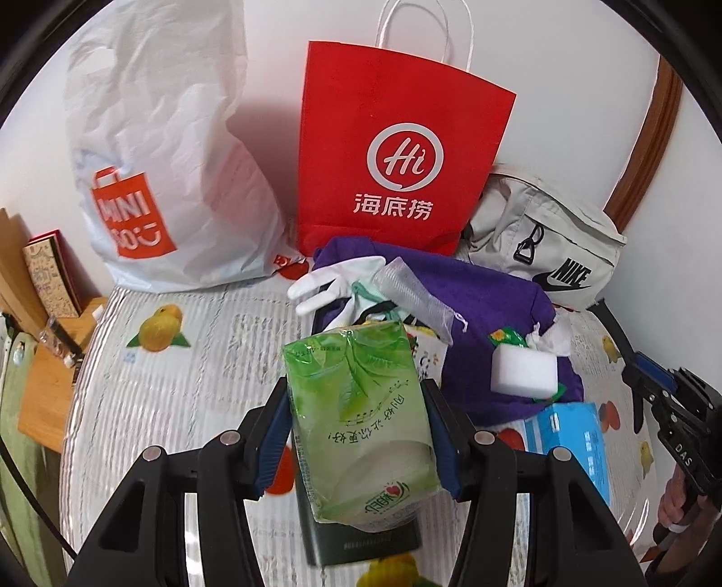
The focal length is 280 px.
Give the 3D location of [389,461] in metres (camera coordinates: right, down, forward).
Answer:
(0.011, 0.052, 0.087)

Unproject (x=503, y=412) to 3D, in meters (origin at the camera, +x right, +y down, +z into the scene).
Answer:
(0.145, 0.098, 0.235)

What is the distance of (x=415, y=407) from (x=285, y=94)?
0.38 metres

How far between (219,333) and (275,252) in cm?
12.3

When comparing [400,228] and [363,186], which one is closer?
[363,186]

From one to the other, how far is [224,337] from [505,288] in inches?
15.09

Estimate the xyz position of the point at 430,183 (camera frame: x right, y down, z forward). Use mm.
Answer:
(87, -152, 291)

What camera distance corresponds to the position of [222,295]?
307 mm

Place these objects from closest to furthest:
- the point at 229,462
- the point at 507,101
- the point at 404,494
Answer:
the point at 229,462 < the point at 404,494 < the point at 507,101

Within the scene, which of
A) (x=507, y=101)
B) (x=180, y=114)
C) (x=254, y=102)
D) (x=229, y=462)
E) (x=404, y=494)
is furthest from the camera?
(x=254, y=102)

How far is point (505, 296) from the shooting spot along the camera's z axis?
0.37 meters

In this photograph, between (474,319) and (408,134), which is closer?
(408,134)

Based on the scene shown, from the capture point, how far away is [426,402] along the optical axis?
3.99 inches

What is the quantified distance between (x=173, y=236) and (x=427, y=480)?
0.859 ft

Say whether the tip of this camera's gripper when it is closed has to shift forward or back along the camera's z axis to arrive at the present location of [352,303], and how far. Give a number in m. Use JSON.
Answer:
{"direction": "forward", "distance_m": 0.152}

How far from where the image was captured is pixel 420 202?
31.2 centimetres

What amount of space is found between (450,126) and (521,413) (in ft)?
1.03

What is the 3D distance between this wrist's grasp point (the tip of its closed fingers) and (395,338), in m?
0.03

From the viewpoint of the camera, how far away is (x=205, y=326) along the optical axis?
277 mm

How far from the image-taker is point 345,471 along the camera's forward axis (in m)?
0.09

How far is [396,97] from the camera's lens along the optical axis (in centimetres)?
20.7

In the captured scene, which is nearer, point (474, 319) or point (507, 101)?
point (507, 101)

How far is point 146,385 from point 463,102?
0.44 metres

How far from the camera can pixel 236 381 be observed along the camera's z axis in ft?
0.81

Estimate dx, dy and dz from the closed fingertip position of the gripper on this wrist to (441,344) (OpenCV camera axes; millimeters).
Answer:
(82, -5, 129)

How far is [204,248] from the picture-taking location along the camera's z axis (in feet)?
0.77

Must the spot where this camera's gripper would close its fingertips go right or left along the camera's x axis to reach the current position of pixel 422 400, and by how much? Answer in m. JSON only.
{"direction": "right", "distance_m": 0.025}
